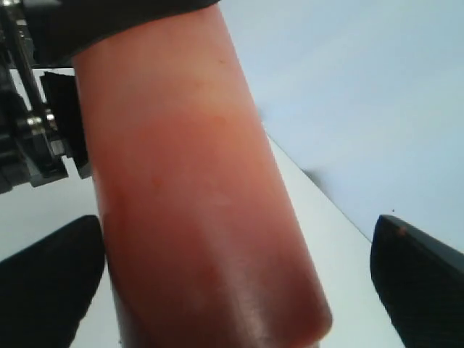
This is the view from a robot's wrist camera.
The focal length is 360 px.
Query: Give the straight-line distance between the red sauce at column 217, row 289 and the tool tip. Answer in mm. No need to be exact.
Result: 31
